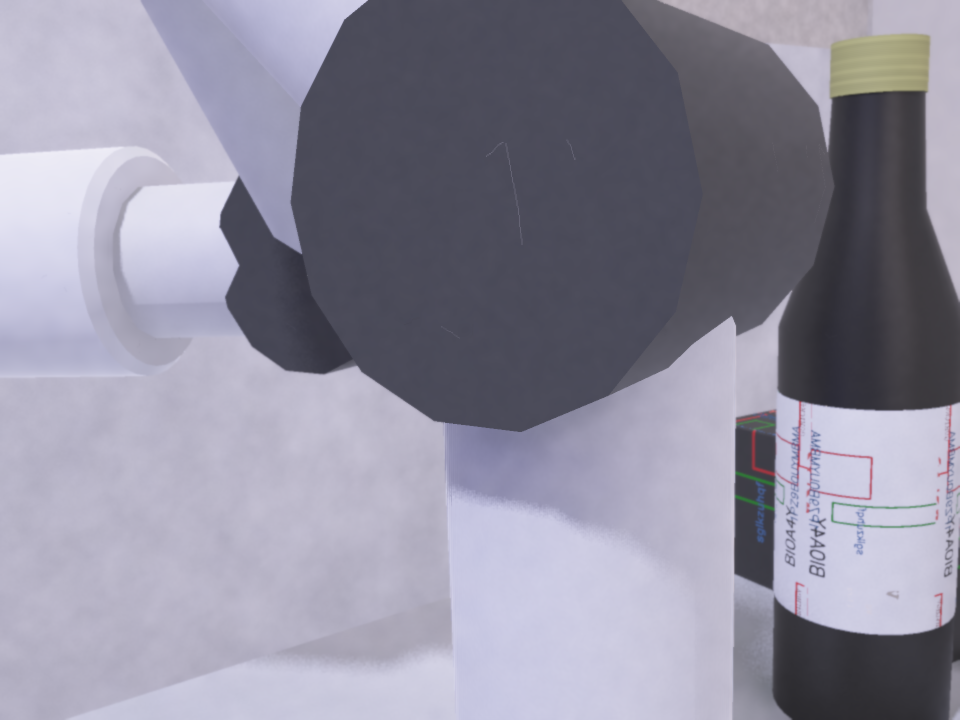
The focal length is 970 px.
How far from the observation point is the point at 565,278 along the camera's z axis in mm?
117

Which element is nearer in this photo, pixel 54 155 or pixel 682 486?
pixel 682 486

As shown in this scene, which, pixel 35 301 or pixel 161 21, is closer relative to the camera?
pixel 161 21

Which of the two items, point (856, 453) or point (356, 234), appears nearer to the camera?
point (356, 234)

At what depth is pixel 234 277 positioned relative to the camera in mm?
268

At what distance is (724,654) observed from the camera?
0.488 ft

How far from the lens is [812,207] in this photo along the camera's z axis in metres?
0.152

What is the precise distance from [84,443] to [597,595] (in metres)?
0.573

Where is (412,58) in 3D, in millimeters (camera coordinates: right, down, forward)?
(-9, -38, 124)

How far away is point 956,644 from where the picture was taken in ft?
1.236

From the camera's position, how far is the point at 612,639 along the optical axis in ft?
0.452

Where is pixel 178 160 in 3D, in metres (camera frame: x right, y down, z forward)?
(-0.203, -0.134, 0.652)

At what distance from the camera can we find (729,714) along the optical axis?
154mm

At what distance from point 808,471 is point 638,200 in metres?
0.237

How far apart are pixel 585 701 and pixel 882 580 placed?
0.211m

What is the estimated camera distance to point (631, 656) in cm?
13.8

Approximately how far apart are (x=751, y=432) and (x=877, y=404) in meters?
0.146

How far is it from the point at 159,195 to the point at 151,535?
0.447 metres

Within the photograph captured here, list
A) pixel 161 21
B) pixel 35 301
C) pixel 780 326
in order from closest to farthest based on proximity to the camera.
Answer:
pixel 161 21, pixel 35 301, pixel 780 326

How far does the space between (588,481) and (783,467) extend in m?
0.221

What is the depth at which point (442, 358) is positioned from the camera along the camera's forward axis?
12.9 centimetres

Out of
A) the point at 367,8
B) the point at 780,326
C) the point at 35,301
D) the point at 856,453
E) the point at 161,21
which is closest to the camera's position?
the point at 367,8

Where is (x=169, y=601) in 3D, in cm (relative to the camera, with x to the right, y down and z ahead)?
(-21.9, 17.1, 68.5)
